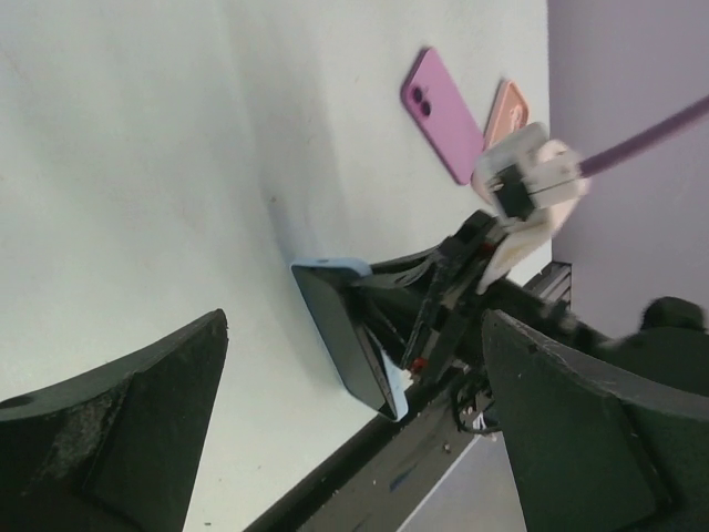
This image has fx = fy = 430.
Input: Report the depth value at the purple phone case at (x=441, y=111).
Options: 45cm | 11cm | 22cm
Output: 45cm
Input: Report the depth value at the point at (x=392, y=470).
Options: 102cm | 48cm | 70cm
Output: 48cm
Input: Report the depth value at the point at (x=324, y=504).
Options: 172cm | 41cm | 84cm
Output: 41cm
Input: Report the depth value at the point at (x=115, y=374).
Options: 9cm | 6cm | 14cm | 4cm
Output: 9cm
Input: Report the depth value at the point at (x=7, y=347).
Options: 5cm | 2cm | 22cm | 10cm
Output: 22cm
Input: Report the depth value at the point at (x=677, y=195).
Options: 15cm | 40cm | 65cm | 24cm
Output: 65cm
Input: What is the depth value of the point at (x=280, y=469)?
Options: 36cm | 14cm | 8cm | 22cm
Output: 36cm
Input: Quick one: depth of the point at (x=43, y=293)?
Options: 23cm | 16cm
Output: 23cm
